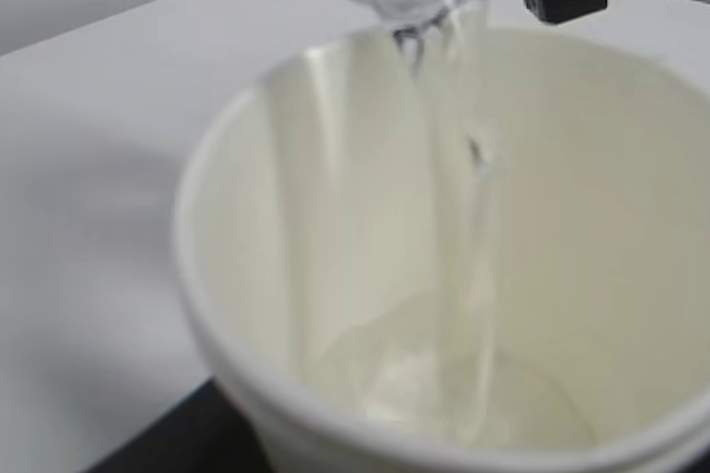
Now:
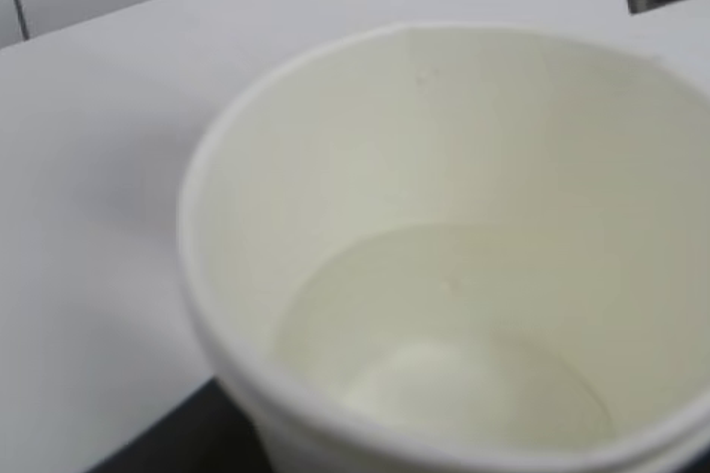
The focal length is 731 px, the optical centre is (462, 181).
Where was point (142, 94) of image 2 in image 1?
[86, 118]
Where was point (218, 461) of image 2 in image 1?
on the gripper
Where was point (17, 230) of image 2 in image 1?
out of view
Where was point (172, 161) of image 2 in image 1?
[117, 185]
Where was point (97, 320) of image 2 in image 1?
[40, 350]
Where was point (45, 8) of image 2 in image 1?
out of view
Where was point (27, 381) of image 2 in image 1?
out of view
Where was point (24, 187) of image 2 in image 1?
out of view
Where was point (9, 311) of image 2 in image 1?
out of view
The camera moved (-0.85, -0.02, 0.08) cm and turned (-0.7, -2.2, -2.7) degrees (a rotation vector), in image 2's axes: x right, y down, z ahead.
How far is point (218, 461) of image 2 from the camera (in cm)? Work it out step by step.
Match in image 1: it moves with the camera, so can't triangulate
Depth by eye ~ 8.8 cm
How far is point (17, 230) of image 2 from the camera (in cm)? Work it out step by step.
Match in image 1: out of view, so can't triangulate
Depth by eye ~ 26.8 cm
